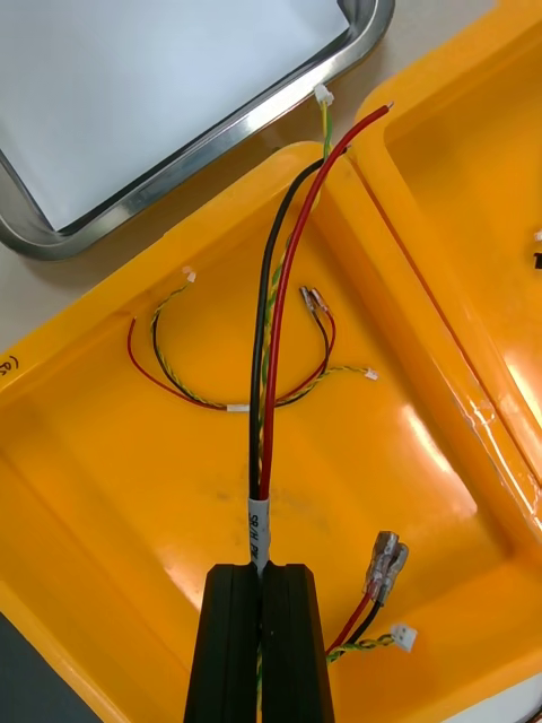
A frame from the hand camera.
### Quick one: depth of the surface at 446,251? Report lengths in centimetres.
I'd say 28.2 cm.

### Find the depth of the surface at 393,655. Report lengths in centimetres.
That's 32.2 cm.

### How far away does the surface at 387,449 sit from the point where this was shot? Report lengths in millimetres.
It's roughly 312 mm from the lens.

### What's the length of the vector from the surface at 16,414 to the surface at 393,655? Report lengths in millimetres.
321 mm

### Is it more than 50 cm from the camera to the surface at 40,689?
no

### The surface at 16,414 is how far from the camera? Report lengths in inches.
12.1 in, roughly.

